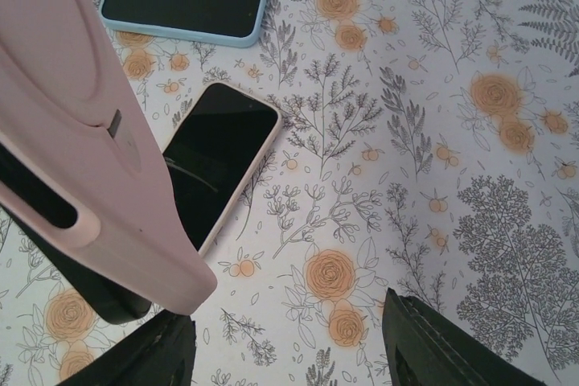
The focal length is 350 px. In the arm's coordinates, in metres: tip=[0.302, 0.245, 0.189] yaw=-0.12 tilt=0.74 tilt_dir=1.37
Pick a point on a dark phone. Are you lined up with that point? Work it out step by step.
Dark phone: at (224, 132)
Spot straight below the gripper: (284, 307)
Offset right in the picture ≈ -0.051 m
Offset up in the picture ≈ 0.140 m
Picture right, in the arm's axes = (cos(yaw), sin(yaw)) = (cos(-0.12), sin(-0.12)) = (0.993, -0.120)
Picture up, in the arm's axes = (-sin(yaw), cos(yaw)) = (0.120, 0.993)
Move = offset right * picture right + offset up * picture up = -0.051 * (0.993, -0.120) + 0.140 * (0.120, 0.993) = (-0.034, 0.145) m
Goal = tip + move = (0.302, 0.245) + (-0.034, 0.145) = (0.268, 0.390) m
Length of the move = sqrt((-0.034)^2 + 0.145^2) = 0.149 m
Lined up (within 0.02 m)? 0.149 >= 0.02, so no
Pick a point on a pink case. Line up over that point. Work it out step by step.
Pink case: at (38, 84)
Spot straight below the gripper: (284, 307)
Offset right in the picture ≈ -0.048 m
Offset up in the picture ≈ 0.042 m
Picture right, in the arm's axes = (cos(yaw), sin(yaw)) = (cos(-0.12), sin(-0.12)) = (0.993, -0.120)
Picture up, in the arm's axes = (-sin(yaw), cos(yaw)) = (0.120, 0.993)
Move = offset right * picture right + offset up * picture up = -0.048 * (0.993, -0.120) + 0.042 * (0.120, 0.993) = (-0.043, 0.047) m
Goal = tip + move = (0.302, 0.245) + (-0.043, 0.047) = (0.259, 0.292) m
Length of the move = sqrt((-0.043)^2 + 0.047^2) = 0.064 m
Lined up before the move (within 0.02 m)? 0.064 >= 0.02, so no
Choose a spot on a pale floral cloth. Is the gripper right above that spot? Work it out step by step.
Pale floral cloth: at (437, 188)
Spot straight below the gripper: (284, 307)
Offset right in the picture ≈ 0.128 m
Offset up in the picture ≈ 0.094 m
Picture right, in the arm's axes = (cos(yaw), sin(yaw)) = (cos(-0.12), sin(-0.12)) = (0.993, -0.120)
Picture up, in the arm's axes = (-sin(yaw), cos(yaw)) = (0.120, 0.993)
Move = offset right * picture right + offset up * picture up = 0.128 * (0.993, -0.120) + 0.094 * (0.120, 0.993) = (0.138, 0.078) m
Goal = tip + move = (0.302, 0.245) + (0.138, 0.078) = (0.440, 0.323) m
Length of the move = sqrt(0.138^2 + 0.078^2) = 0.159 m
Lined up (within 0.02 m)? 0.159 >= 0.02, so no
